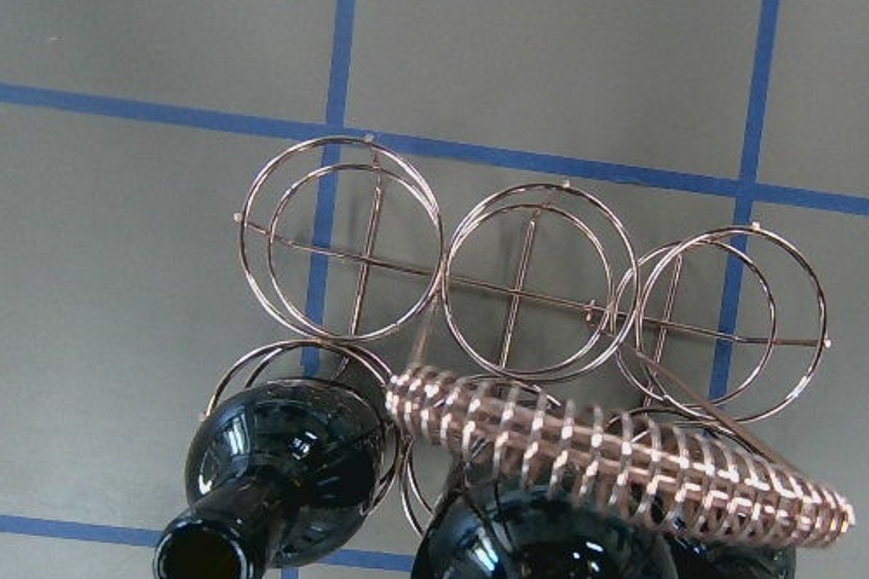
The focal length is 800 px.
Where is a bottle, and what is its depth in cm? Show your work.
Position in the image: (283, 463)
Endpoints: (186, 470), (358, 527)
Span in pixels = √((358 - 186)² + (527 - 470)²) = 181 px
Real span ≈ 6.6 cm
Depth = focal length · real span / span in pixels = 800 · 6.6 / 181 = 29.2 cm
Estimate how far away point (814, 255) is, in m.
0.47
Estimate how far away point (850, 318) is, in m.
0.47
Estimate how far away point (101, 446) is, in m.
0.46
